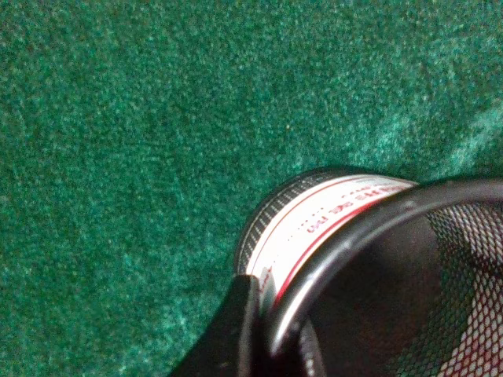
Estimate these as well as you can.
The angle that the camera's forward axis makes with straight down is 8°.
